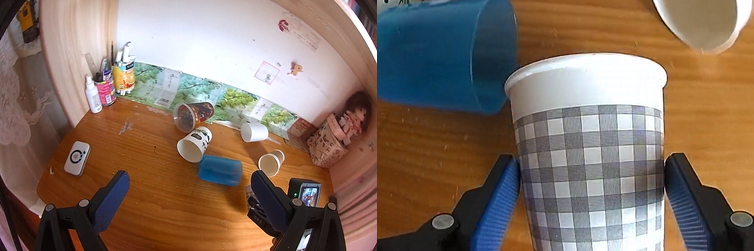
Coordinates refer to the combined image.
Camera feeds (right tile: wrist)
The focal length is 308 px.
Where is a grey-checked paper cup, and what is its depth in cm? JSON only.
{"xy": [591, 172], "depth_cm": 9.7}
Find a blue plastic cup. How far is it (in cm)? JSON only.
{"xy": [430, 55], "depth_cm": 14.3}
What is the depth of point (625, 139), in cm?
10.1
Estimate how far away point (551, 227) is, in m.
0.099
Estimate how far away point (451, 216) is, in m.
0.076
